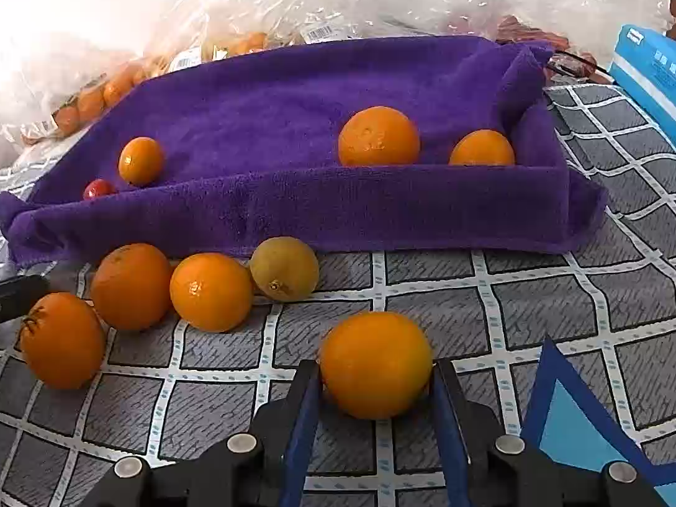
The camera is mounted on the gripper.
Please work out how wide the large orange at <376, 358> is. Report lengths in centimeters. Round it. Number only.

3

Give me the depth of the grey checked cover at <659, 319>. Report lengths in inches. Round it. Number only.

5

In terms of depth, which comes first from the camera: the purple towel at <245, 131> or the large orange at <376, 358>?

large orange

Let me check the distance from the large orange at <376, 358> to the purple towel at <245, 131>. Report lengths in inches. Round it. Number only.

8

